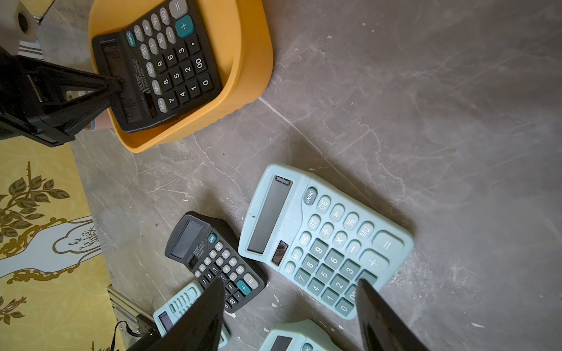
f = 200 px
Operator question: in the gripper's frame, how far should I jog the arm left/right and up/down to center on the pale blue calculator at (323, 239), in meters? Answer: Right: 0.035 m, then down: 0.053 m
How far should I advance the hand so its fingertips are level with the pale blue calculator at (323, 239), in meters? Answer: Approx. 0.088 m
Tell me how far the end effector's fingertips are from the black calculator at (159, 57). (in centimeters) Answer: Approx. 29.5 cm
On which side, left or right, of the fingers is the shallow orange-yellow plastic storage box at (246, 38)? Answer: Left
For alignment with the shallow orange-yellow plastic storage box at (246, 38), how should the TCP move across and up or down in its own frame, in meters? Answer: Left: 0.034 m, then up: 0.110 m
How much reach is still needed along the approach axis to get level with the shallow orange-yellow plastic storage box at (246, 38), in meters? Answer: Approx. 0.126 m
